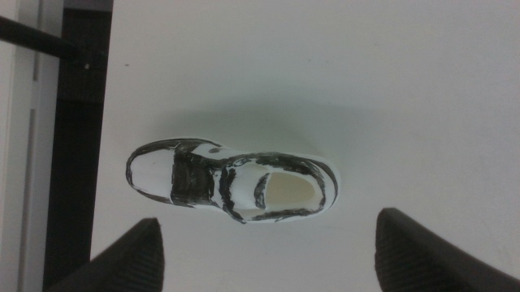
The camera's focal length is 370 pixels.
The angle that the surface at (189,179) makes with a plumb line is 68°.
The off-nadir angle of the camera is 7°.
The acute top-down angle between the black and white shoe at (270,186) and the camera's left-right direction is 6°.
